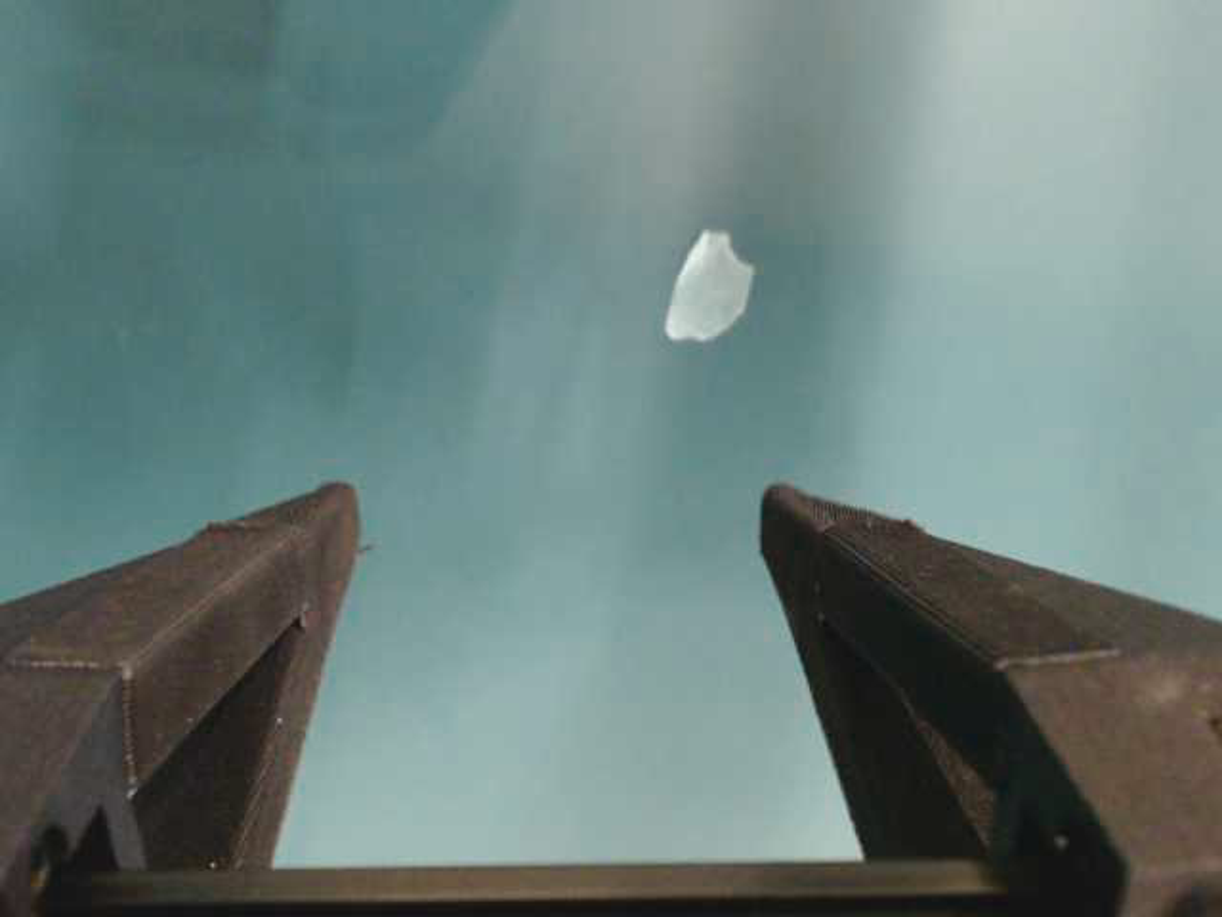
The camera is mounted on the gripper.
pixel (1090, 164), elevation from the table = 0 cm.
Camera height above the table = 19 cm.
